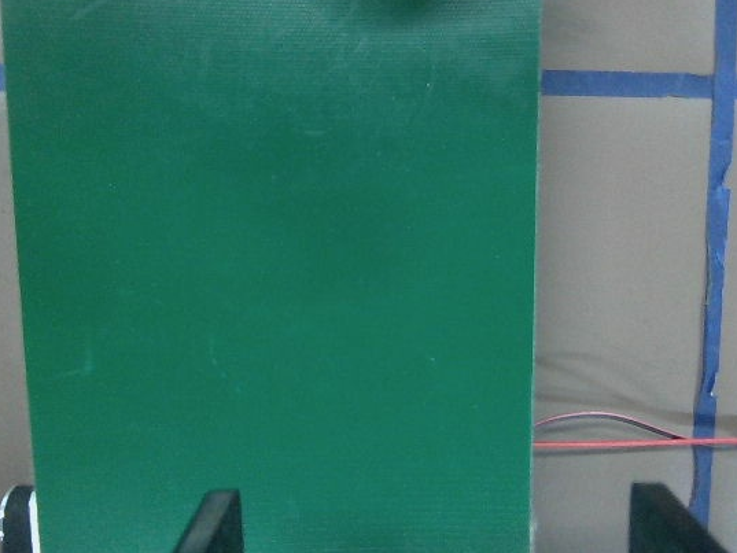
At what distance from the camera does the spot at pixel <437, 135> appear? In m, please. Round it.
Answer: 0.18 meters
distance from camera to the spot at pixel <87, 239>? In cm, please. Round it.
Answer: 18 centimeters
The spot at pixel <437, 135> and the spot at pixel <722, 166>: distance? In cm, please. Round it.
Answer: 15 centimeters
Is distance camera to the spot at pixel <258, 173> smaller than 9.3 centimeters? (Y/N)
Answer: N
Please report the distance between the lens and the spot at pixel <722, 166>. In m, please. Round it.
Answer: 0.26 meters
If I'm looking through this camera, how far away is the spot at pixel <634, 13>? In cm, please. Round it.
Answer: 25 centimeters
